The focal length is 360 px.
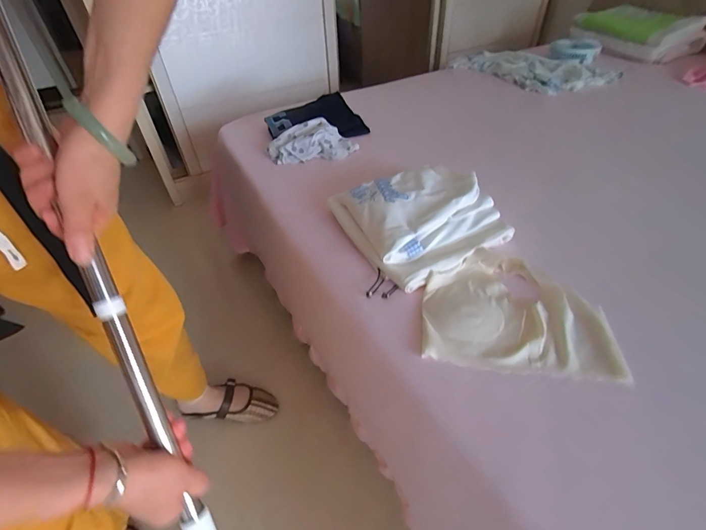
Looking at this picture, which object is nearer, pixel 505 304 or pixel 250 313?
pixel 505 304

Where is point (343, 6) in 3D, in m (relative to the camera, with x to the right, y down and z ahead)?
(-0.061, -1.690, 2.376)

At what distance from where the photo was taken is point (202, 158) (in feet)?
5.068

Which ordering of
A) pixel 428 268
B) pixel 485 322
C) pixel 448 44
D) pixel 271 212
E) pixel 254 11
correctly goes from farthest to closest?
pixel 448 44
pixel 254 11
pixel 271 212
pixel 428 268
pixel 485 322

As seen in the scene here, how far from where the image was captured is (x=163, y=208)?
1593 millimetres

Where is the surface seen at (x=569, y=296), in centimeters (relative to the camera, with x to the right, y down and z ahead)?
(34.3, 4.9, 57.4)

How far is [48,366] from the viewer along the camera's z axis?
0.935 metres

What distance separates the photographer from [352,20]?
234.7 cm

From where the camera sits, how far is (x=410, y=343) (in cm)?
51.8

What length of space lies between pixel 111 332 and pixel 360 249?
0.408 metres

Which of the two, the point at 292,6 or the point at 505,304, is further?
the point at 292,6

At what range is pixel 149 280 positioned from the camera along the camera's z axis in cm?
63.1

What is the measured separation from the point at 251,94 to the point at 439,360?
135.7 cm

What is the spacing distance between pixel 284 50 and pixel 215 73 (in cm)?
28.4

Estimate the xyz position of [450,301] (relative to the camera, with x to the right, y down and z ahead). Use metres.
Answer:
(0.150, 0.055, 0.557)

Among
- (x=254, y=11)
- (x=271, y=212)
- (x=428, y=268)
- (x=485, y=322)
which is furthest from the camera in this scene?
(x=254, y=11)

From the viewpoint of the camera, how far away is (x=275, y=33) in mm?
1396

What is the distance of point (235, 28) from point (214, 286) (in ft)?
3.521

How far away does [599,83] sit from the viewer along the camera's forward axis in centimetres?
125.0

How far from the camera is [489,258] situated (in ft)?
1.996

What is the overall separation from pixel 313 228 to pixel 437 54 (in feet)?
5.174

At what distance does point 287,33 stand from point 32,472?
1564mm

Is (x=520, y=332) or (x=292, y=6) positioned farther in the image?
(x=292, y=6)
